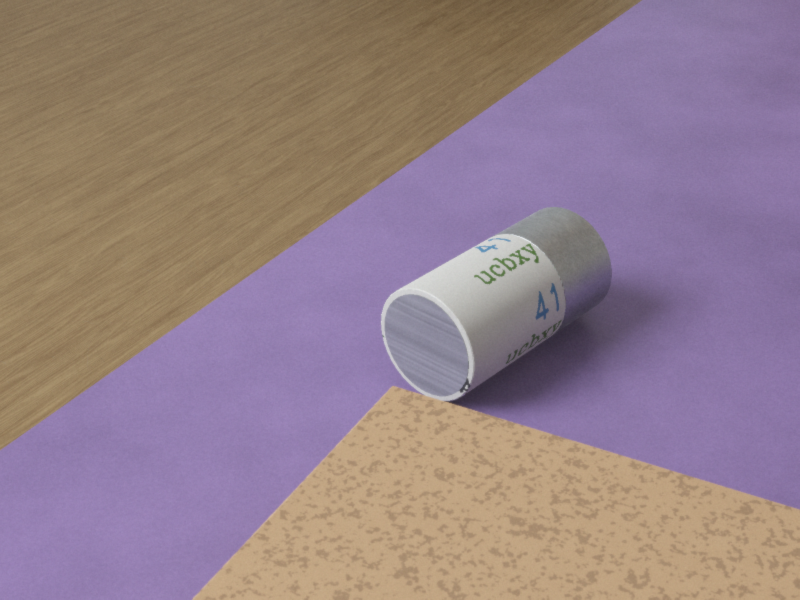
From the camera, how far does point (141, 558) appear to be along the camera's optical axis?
0.23 meters

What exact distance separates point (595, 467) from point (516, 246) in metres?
0.07

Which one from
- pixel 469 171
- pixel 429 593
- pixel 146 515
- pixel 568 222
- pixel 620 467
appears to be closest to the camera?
pixel 429 593

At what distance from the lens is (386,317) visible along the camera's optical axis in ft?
0.90

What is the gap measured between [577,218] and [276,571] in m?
0.13

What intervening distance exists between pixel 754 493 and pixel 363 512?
8.4cm

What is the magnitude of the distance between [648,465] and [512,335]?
5.8 centimetres

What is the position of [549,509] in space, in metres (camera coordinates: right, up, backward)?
(0.024, -0.034, -0.208)

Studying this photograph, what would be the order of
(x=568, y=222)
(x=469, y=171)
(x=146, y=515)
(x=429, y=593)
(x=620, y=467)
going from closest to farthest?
(x=429, y=593) < (x=620, y=467) < (x=146, y=515) < (x=568, y=222) < (x=469, y=171)

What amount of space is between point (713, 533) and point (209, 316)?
0.466ft

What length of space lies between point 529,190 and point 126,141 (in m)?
1.80

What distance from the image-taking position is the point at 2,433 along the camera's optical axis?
1.41m

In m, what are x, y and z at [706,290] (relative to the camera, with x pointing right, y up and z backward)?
(0.075, 0.002, -0.313)

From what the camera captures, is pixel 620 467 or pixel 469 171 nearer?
pixel 620 467

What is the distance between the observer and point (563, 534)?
203 millimetres

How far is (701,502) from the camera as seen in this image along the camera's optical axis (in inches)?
8.25

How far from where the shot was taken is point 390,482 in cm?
21.4

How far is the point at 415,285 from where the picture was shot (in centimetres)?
26.6

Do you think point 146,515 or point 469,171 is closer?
point 146,515

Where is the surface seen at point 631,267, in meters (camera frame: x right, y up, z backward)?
(0.058, 0.008, -0.323)

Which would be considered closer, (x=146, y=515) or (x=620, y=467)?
(x=620, y=467)

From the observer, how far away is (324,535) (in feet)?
0.67

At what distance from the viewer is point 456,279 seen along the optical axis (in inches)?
10.49
